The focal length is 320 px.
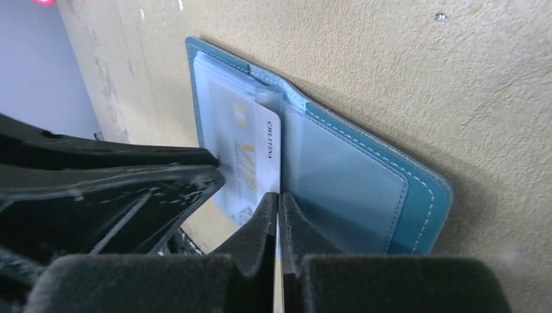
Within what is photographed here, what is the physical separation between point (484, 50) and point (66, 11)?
0.574 metres

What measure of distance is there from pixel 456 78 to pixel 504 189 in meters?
0.030

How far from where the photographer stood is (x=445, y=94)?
84mm

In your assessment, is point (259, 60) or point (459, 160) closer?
point (459, 160)

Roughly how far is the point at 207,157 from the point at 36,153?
77mm

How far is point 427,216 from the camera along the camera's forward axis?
94mm

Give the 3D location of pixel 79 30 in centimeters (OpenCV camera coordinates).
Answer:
(-27.0, -17.3, 44.7)

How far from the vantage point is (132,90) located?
13.16 inches

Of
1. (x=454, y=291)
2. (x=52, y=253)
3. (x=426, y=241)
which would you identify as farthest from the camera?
(x=52, y=253)

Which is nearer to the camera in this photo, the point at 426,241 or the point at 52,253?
the point at 426,241

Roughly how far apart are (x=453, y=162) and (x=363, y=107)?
0.033m

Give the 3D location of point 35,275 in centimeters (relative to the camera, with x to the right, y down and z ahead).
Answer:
(-10.0, 4.9, 13.3)

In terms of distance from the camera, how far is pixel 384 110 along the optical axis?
101mm

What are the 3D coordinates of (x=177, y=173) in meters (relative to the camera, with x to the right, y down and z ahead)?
(-0.047, 0.008, 0.153)

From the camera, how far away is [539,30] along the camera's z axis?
0.212ft

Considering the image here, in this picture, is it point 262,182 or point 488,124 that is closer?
point 488,124

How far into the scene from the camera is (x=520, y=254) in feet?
0.266

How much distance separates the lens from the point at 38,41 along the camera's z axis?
565 mm

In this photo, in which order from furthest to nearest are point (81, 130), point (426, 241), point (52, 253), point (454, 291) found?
1. point (81, 130)
2. point (52, 253)
3. point (426, 241)
4. point (454, 291)

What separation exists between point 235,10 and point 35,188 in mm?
110

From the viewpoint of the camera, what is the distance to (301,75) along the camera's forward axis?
12.6cm

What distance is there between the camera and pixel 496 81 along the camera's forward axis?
0.241 ft
